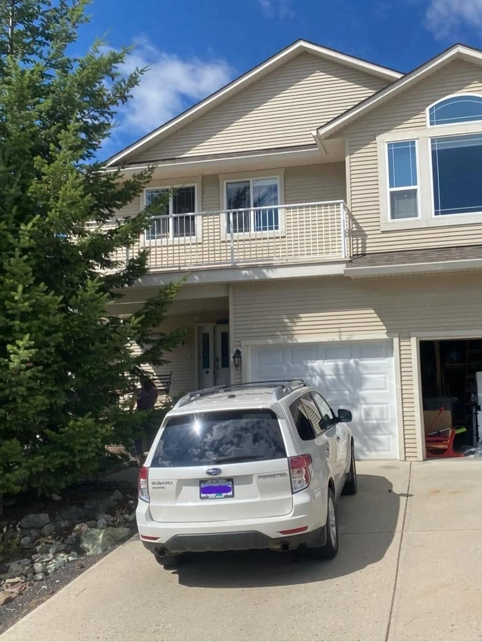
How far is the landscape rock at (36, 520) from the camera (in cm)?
744.5
